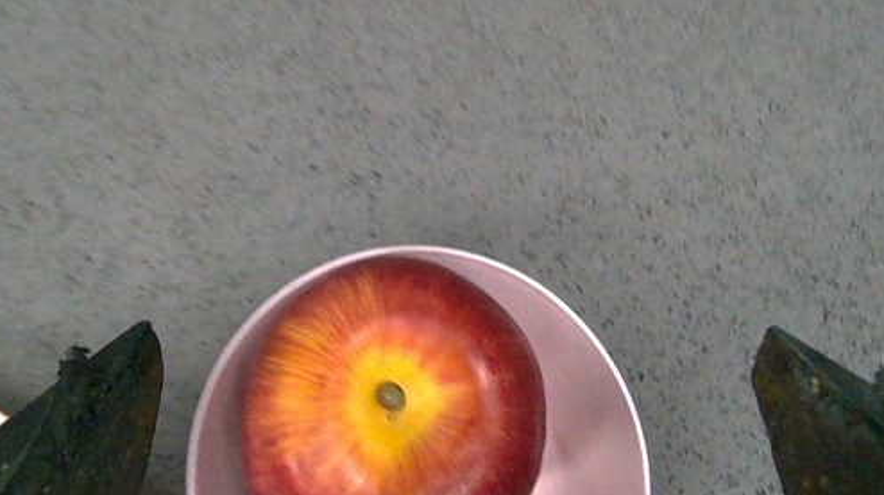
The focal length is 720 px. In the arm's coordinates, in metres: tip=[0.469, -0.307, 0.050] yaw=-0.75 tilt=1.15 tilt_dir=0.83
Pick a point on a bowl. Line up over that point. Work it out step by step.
Bowl: at (600, 490)
Going straight down, the gripper lands at: (426, 483)
Offset right in the picture: about 0.050 m
Offset up in the picture: about 0.010 m
Picture right, in the arm's axes = (cos(yaw), sin(yaw)) = (cos(-0.75), sin(-0.75)) = (0.732, -0.682)
Picture up, in the arm's axes = (-sin(yaw), cos(yaw)) = (0.682, 0.732)
Move = offset right * picture right + offset up * picture up = 0.050 * (0.732, -0.682) + 0.010 * (0.682, 0.732) = (0.043, -0.027) m
Goal = tip + move = (0.469, -0.307) + (0.043, -0.027) = (0.512, -0.334) m
Distance to move = sqrt(0.043^2 + (-0.027)^2) = 0.051 m
Already lined up (within 0.02 m)? 0.051 >= 0.02, so no
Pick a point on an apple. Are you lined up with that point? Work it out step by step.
Apple: at (396, 415)
Going straight down, the gripper lands at: (426, 483)
Offset right in the picture: about -0.007 m
Offset up in the picture: about 0.014 m
Picture right, in the arm's axes = (cos(yaw), sin(yaw)) = (cos(-0.75), sin(-0.75)) = (0.732, -0.682)
Picture up, in the arm's axes = (-sin(yaw), cos(yaw)) = (0.682, 0.732)
Move = offset right * picture right + offset up * picture up = -0.007 * (0.732, -0.682) + 0.014 * (0.682, 0.732) = (0.004, 0.015) m
Goal = tip + move = (0.469, -0.307) + (0.004, 0.015) = (0.473, -0.292) m
Distance to move = sqrt(0.004^2 + 0.015^2) = 0.016 m
Lined up (within 0.02 m)? 0.016 < 0.02, so yes
